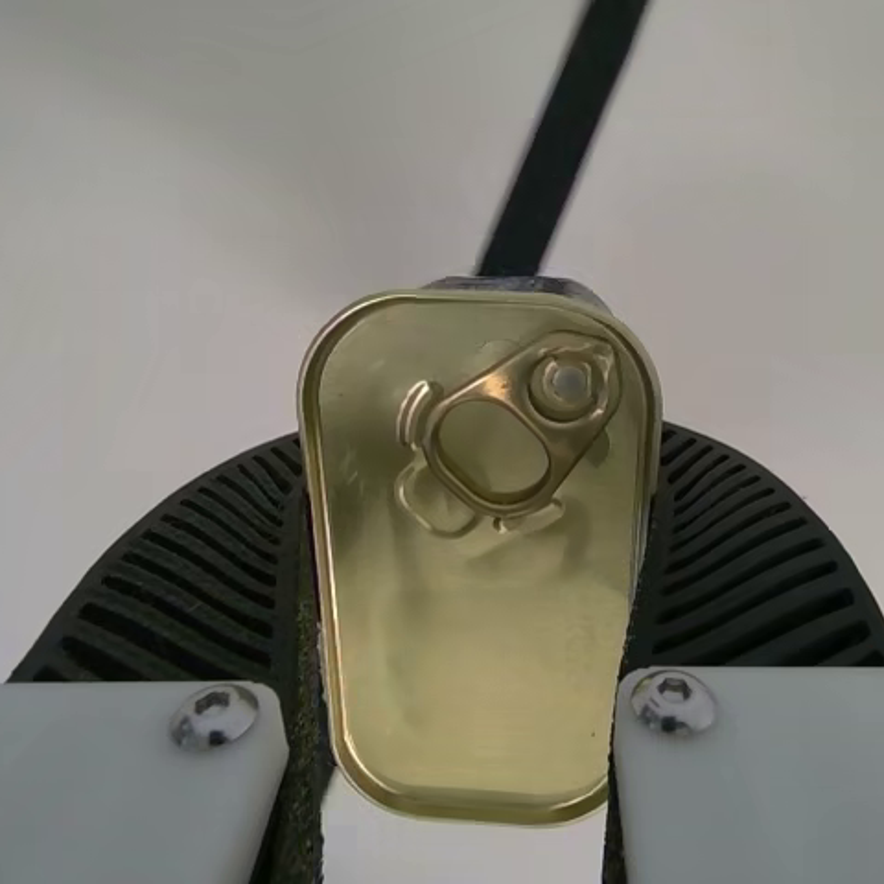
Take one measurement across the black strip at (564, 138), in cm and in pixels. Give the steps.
True span ≈ 2.2 cm
Opposite edges: (539, 128), (588, 148)
Apparent span = √((588 − 539)² + (148 − 128)²) = 53 px
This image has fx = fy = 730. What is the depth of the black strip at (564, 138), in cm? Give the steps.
Distance from the camera = focal length × true span ÷ apparent span = 730 × 2.2 ÷ 53 = 30.3 cm
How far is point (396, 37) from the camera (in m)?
0.275
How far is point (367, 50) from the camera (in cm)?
27.3
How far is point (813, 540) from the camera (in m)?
0.091
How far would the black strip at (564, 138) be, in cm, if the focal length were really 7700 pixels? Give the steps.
Distance from the camera = focal length × true span ÷ apparent span = 7700 × 2.2 ÷ 53 = 319.6 cm
